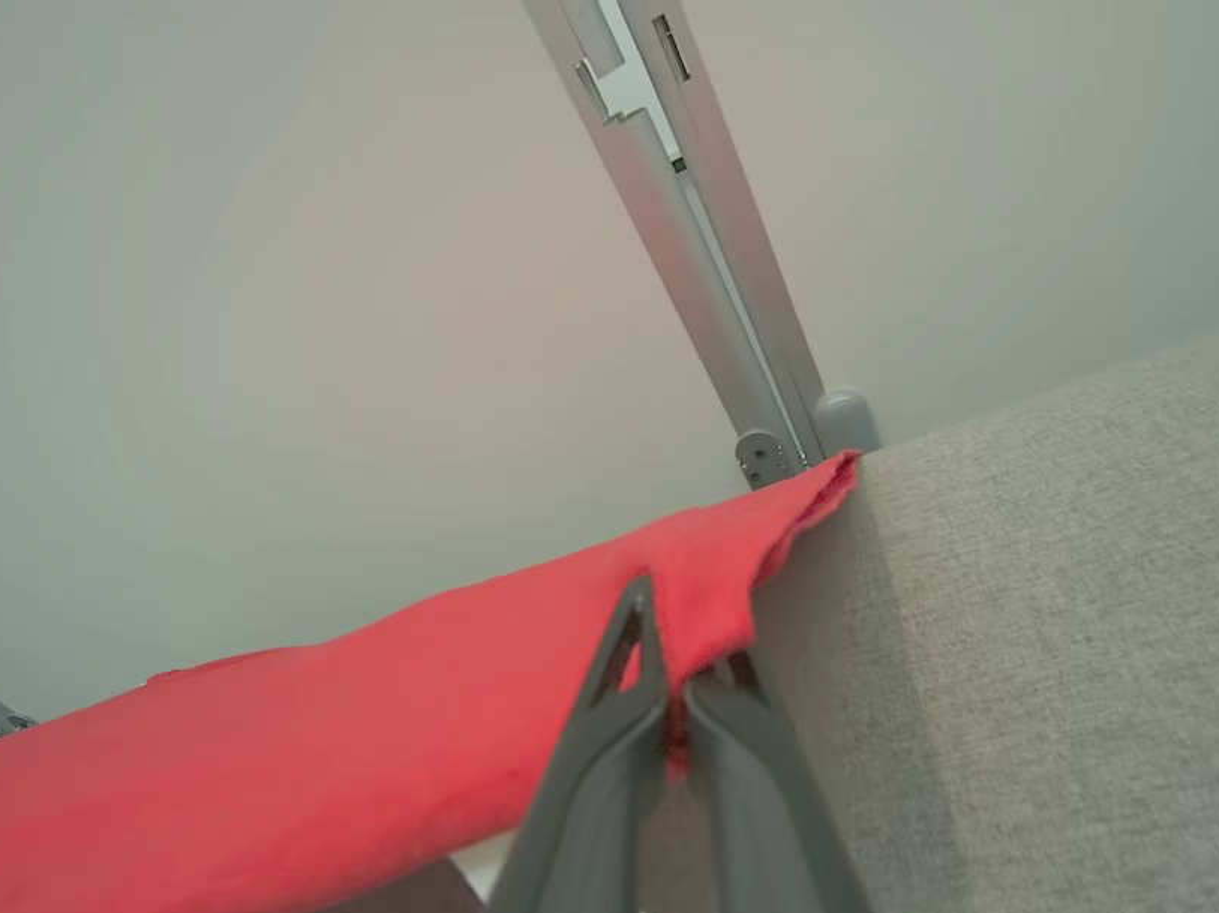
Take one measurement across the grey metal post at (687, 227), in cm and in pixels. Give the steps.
Physical size: about 7.5 cm
Endpoints: (647, 247), (754, 197)
Size in pixels = sqrt((754 - 647)^2 + (247 - 197)^2) = 118 px
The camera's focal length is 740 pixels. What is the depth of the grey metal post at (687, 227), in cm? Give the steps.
Depth = focal length * physical size / size in pixels = 740 * 7.5 / 118 = 47.0 cm
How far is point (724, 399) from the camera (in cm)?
55.5
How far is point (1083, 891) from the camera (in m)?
0.131
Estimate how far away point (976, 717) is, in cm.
16.7
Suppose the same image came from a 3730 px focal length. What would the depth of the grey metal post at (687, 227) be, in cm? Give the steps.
Depth = focal length * physical size / size in pixels = 3730 * 7.5 / 118 = 237.1 cm
